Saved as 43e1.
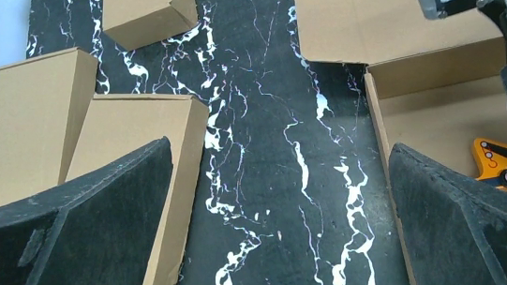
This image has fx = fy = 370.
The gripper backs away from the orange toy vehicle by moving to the left.
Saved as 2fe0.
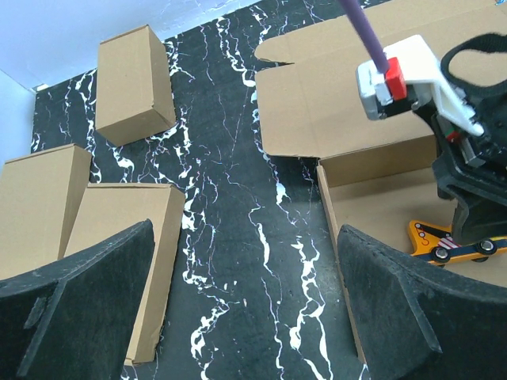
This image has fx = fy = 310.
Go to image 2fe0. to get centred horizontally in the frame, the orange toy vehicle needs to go left.
